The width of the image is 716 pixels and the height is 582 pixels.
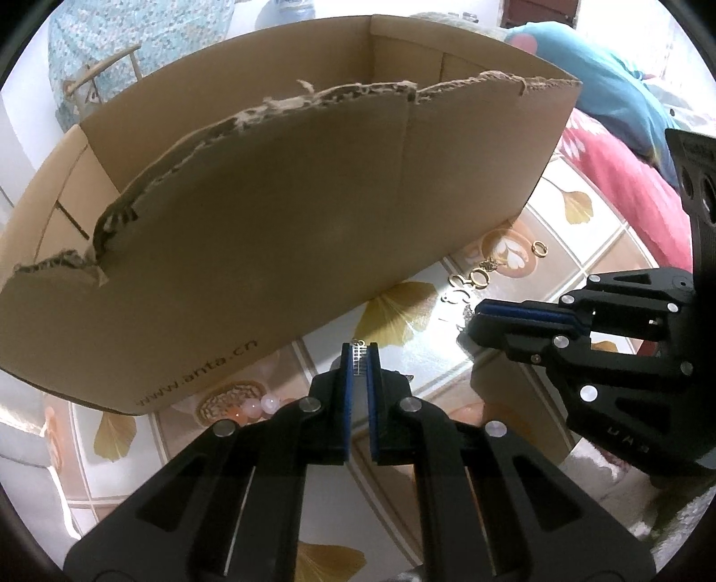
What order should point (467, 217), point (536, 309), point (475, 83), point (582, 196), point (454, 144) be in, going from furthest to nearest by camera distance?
point (582, 196)
point (467, 217)
point (536, 309)
point (454, 144)
point (475, 83)

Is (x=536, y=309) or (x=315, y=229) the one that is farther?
(x=536, y=309)

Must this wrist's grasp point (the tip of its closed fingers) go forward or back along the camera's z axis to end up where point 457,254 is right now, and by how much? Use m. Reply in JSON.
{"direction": "forward", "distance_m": 0.030}

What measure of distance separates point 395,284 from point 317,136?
107mm

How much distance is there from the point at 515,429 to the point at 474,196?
4.57 inches

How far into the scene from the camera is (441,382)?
12.3cm

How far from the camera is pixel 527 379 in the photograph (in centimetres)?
12.0

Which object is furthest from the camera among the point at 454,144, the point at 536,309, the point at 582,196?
the point at 582,196

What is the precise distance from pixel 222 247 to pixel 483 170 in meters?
0.104

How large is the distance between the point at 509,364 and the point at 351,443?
0.291 feet

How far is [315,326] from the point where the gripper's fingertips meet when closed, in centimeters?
2.7

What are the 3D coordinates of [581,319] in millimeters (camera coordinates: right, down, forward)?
(100, 15, 93)

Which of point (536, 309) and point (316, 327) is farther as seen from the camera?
point (316, 327)

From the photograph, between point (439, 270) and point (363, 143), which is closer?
point (363, 143)

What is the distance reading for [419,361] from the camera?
0.129 metres

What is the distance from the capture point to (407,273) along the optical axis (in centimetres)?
14.6

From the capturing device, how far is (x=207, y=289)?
0.070m

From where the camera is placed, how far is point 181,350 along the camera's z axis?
8.4cm

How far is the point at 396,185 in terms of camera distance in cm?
8.1

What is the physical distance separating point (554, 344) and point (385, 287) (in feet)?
0.289

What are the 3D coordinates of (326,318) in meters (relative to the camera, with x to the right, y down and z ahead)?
(-0.016, 0.016, 0.134)

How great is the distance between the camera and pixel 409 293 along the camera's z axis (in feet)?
0.484

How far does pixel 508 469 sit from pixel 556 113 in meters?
0.155

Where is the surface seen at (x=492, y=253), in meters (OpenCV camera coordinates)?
(0.084, -0.021, 0.161)

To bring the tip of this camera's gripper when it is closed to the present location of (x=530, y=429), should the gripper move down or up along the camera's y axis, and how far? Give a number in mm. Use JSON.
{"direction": "down", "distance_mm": 38}

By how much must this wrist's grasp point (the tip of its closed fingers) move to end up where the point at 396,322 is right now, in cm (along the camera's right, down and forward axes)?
(1.9, -1.6, 0.9)

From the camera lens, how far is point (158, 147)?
18.0cm
